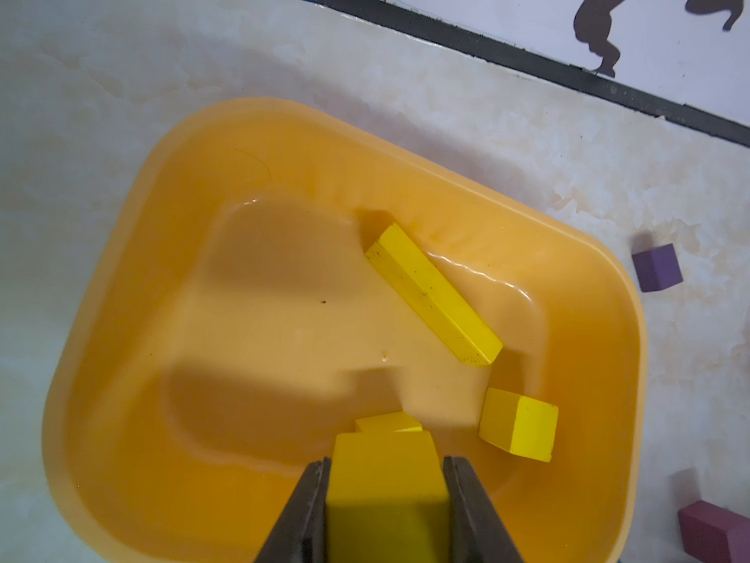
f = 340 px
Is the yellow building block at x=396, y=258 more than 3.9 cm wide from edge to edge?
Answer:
No
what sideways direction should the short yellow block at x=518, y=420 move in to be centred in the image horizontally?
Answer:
Left
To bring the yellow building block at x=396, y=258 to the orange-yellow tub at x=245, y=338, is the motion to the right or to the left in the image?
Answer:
Left
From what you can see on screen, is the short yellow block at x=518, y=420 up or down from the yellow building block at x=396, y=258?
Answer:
Down
